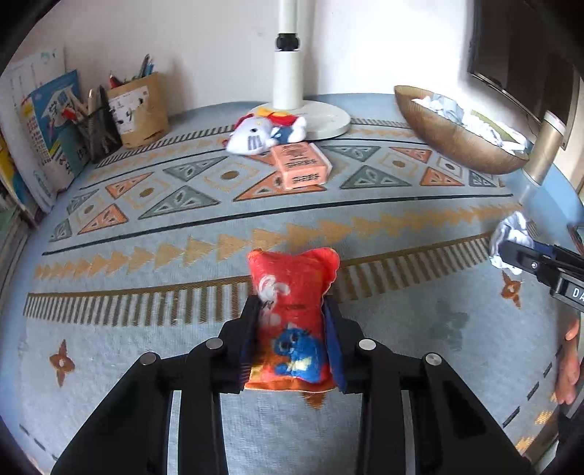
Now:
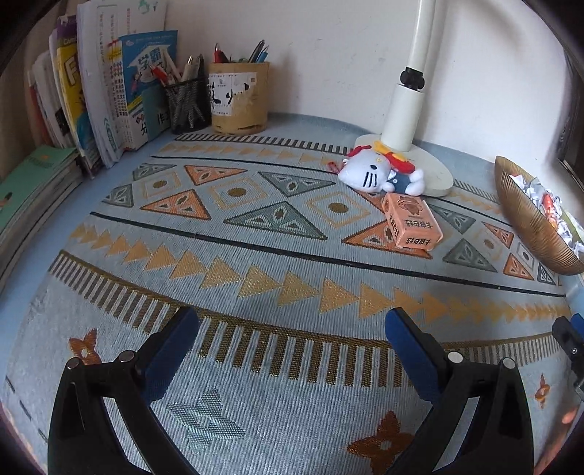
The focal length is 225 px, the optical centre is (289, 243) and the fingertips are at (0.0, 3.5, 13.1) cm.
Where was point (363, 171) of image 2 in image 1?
[245, 137]
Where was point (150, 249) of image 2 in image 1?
[89, 261]
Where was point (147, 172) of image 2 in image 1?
[78, 203]
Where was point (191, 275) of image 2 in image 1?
[119, 267]
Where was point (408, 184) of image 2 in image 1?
[289, 134]
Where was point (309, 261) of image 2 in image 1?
[206, 224]
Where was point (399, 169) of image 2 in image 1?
[281, 124]
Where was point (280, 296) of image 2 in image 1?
[185, 259]
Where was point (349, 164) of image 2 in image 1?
[233, 136]
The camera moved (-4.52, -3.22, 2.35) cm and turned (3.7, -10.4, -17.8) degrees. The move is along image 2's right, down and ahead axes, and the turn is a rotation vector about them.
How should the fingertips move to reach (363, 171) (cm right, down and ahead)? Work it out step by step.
In image 1: (245, 137)
Lens distortion: too large to triangulate
Depth ~ 20.6 cm
Right of the camera ~ 7.3 cm
Down from the camera ~ -7.1 cm
Offset = (right, down, depth) - fingertips = (7.3, -7.1, 20.6) - (0.0, 3.5, 13.1) = (7.3, -10.6, 7.5) cm
If I closed now, would that point be between the fingertips? no
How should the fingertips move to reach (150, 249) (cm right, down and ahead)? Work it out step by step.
In image 1: (89, 261)
Lens distortion: too large to triangulate
Depth ~ 16.0 cm
Right of the camera ~ -11.5 cm
Down from the camera ~ 0.5 cm
Offset = (right, down, depth) - fingertips = (-11.5, 0.5, 16.0) - (0.0, 3.5, 13.1) = (-11.5, -3.0, 2.9) cm
If I closed now, would that point be between the fingertips? no
